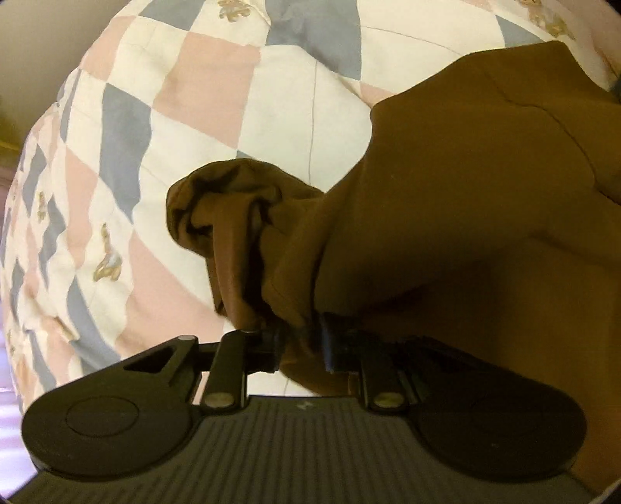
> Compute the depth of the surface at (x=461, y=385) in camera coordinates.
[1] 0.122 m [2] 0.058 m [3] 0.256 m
[2]
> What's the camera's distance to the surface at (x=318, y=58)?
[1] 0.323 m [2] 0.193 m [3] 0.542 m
[2]
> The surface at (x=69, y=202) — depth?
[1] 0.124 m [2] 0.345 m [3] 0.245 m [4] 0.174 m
[2]
